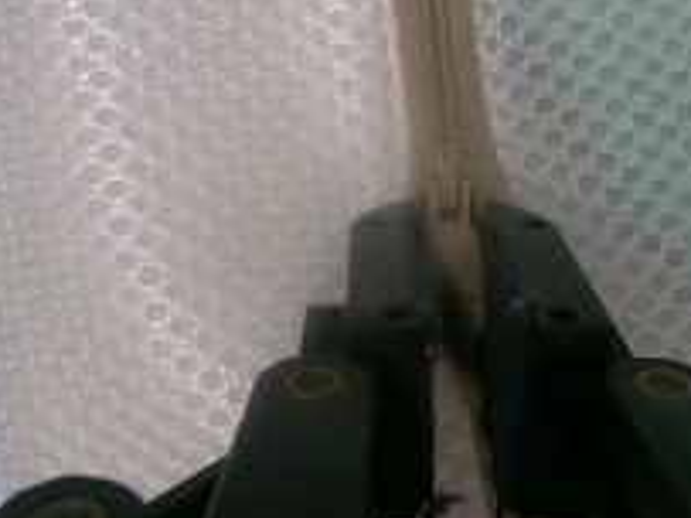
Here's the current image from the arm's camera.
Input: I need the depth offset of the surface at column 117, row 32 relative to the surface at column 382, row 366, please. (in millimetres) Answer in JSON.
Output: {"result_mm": 48}
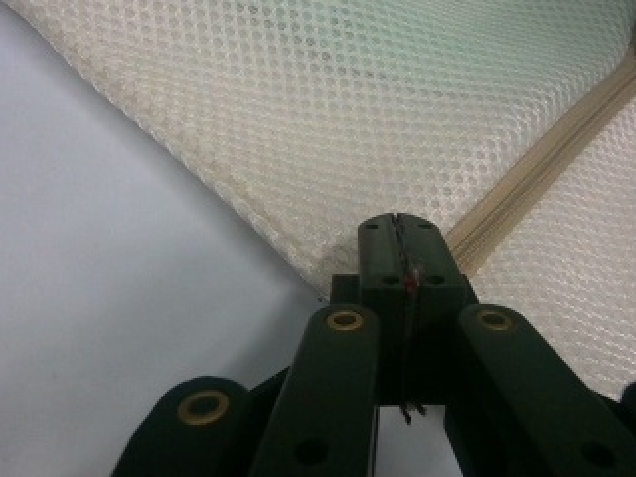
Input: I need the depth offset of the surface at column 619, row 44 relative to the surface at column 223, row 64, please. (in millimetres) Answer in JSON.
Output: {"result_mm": 24}
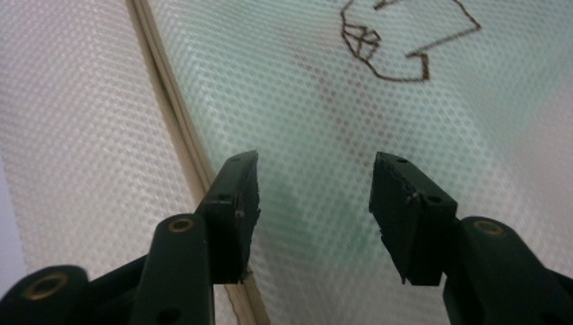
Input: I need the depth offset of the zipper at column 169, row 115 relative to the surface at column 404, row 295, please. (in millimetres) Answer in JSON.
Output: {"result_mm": 20}
